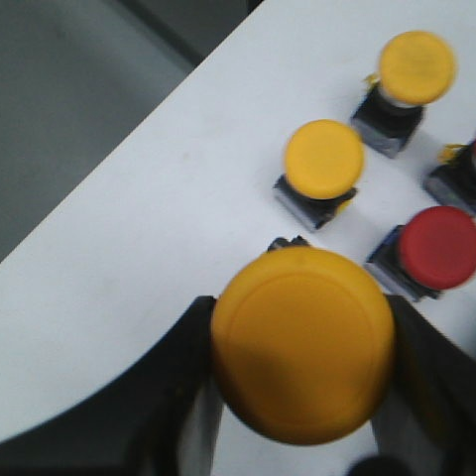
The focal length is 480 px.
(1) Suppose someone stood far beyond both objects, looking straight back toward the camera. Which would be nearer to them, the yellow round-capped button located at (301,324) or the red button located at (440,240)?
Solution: the red button
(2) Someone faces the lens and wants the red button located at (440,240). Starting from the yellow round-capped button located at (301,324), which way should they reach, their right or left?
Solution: left
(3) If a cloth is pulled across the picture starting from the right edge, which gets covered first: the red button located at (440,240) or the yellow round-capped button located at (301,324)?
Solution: the red button
